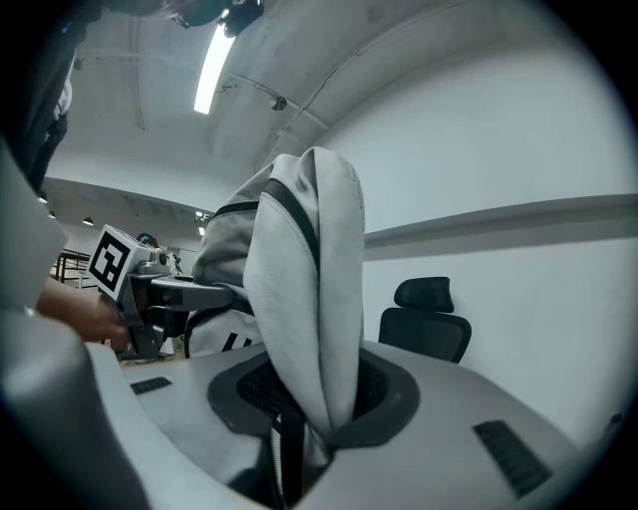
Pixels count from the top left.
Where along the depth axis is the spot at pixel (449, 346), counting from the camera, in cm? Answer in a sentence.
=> Seen from the camera, the spot at pixel (449, 346) lies at a depth of 47.3 cm.
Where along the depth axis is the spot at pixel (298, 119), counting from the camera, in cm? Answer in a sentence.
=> Seen from the camera, the spot at pixel (298, 119) lies at a depth of 151.4 cm.
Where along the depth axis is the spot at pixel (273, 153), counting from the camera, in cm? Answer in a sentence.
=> Seen from the camera, the spot at pixel (273, 153) lies at a depth of 209.4 cm.
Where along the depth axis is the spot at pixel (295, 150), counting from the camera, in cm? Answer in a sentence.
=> Seen from the camera, the spot at pixel (295, 150) lies at a depth of 204.0 cm.
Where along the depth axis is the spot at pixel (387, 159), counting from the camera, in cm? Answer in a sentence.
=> Seen from the camera, the spot at pixel (387, 159) lies at a depth of 89.6 cm.
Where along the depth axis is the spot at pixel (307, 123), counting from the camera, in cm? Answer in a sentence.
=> Seen from the camera, the spot at pixel (307, 123) lies at a depth of 157.9 cm.
